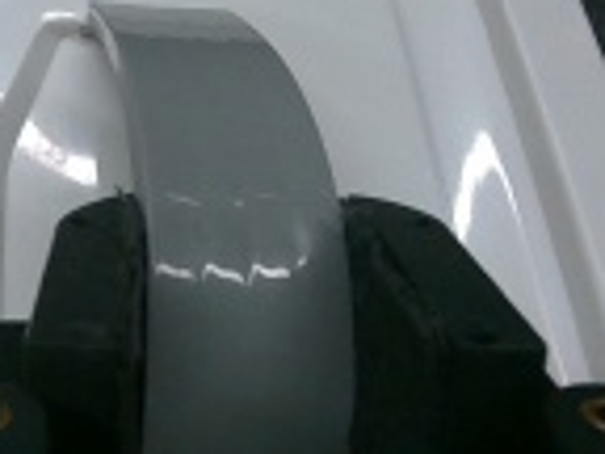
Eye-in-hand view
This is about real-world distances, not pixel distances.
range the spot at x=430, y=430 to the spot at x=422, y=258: 0.8 inches.
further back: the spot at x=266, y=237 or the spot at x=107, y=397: The spot at x=266, y=237.
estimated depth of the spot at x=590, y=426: 2.9 inches.
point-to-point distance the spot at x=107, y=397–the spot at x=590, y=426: 1.5 inches.
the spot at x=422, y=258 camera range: 3.7 inches.
